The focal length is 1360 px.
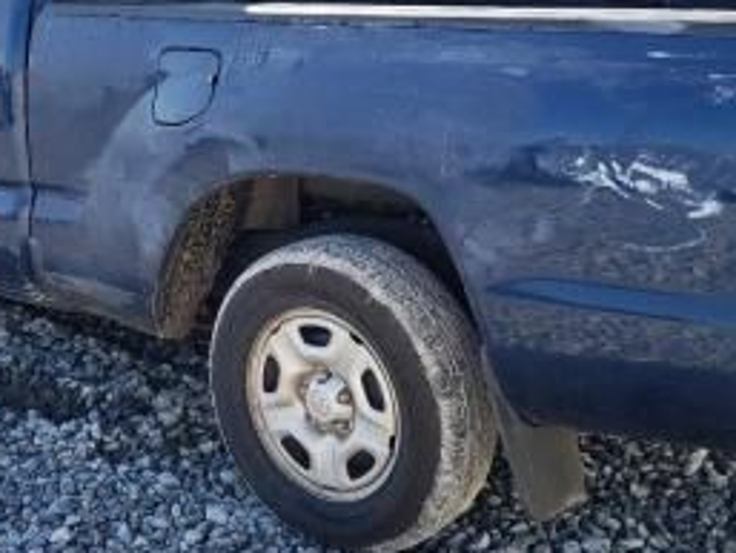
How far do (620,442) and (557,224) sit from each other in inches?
53.6

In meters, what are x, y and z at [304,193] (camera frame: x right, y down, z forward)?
(-0.17, -0.23, 3.66)

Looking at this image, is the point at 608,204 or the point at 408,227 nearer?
the point at 608,204

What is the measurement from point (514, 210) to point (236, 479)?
4.54 feet

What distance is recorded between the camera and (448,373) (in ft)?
10.4

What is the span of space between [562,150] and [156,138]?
3.80 feet

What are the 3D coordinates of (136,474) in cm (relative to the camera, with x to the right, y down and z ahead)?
(-66, 56, 390)

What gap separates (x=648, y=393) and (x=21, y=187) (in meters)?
1.92

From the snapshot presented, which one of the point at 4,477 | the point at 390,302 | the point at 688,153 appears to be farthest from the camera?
the point at 4,477

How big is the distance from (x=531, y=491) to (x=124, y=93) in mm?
1438

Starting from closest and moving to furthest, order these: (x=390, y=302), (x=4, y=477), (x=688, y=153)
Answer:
(x=688, y=153) < (x=390, y=302) < (x=4, y=477)

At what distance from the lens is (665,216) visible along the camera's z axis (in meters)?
2.73

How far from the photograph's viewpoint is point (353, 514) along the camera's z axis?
340cm

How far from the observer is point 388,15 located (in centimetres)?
306

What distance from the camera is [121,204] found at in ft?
11.8

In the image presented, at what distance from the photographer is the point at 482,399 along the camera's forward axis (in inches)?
127

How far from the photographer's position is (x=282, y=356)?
11.4ft

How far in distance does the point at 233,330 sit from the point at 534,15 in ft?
3.83

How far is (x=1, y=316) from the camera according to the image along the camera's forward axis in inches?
201

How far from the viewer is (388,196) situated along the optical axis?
10.8 ft

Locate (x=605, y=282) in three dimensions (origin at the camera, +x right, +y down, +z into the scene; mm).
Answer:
(490, 9, 2864)

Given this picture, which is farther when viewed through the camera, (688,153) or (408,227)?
(408,227)

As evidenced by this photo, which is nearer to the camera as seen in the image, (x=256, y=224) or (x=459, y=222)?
(x=459, y=222)
